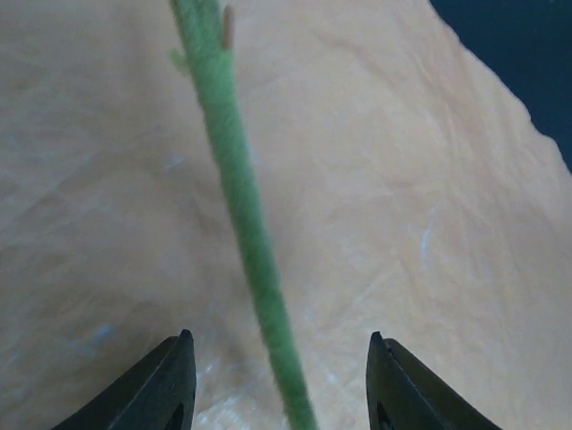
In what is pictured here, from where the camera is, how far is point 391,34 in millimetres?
152

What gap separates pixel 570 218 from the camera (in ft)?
0.902

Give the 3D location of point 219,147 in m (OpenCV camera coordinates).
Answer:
(-0.017, -0.017, 0.105)

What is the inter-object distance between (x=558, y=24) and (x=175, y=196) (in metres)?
0.319

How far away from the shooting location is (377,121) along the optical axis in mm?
145

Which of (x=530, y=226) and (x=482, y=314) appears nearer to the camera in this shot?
(x=482, y=314)

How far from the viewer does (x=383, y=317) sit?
0.142 metres

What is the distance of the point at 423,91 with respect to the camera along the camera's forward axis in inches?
6.52

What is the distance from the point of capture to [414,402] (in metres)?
0.064

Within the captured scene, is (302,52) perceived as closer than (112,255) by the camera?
No

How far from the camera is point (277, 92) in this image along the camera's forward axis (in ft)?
0.385

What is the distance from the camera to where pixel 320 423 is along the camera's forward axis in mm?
122

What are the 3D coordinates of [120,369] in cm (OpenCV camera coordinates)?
(-3.5, 3.3, 8.7)

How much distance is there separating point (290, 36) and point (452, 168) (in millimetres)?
95

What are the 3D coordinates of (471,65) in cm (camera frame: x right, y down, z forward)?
(8.9, -7.1, 19.8)

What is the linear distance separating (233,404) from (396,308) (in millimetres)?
69

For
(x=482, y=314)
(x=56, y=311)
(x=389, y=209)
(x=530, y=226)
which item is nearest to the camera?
(x=56, y=311)

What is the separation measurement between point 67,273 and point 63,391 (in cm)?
2.3

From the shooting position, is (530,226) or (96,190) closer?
(96,190)

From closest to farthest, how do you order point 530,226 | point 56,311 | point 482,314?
point 56,311, point 482,314, point 530,226

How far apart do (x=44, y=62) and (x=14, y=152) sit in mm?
19

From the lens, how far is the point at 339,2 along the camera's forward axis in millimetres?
134

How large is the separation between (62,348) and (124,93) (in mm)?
55
